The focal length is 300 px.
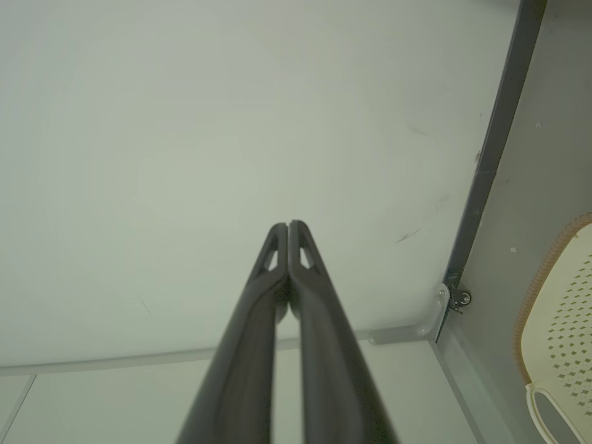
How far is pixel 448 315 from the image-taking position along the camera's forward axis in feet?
3.00

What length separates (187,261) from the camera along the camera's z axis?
27.36 inches

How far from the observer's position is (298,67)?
487 mm

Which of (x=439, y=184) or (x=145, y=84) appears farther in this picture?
(x=439, y=184)

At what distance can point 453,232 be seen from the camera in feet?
2.45

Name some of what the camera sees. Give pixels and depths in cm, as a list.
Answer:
- basket (588, 296): 41.3 cm

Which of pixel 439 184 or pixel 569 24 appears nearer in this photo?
pixel 569 24

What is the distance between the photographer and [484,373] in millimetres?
787

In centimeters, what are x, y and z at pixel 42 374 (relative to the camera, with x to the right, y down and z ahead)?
(-74.2, 44.8, 82.9)

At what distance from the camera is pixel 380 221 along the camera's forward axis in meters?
0.70

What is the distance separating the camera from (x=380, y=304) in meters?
0.88

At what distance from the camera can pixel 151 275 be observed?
0.71 metres

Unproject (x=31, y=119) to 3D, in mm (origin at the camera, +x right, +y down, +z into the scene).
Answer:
(-441, -171, 470)

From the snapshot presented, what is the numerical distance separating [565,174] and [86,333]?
1.11m

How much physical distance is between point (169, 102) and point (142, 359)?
747 millimetres

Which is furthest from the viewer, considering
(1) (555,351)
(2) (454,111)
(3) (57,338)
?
(3) (57,338)

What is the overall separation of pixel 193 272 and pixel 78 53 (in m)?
0.48

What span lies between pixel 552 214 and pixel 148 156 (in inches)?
27.96
